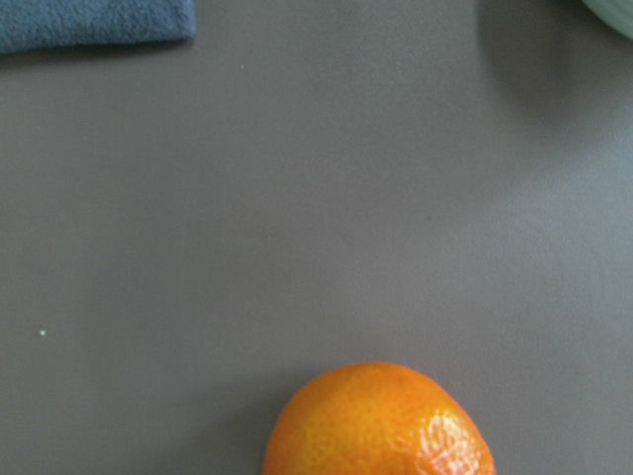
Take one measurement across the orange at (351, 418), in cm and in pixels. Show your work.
True size ~ 5.8 cm
Edges: (278, 418), (470, 418)
Size in pixels = 470 - 278 = 192 px
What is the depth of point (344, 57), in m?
0.189
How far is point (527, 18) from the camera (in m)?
0.190
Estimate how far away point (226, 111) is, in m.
0.186
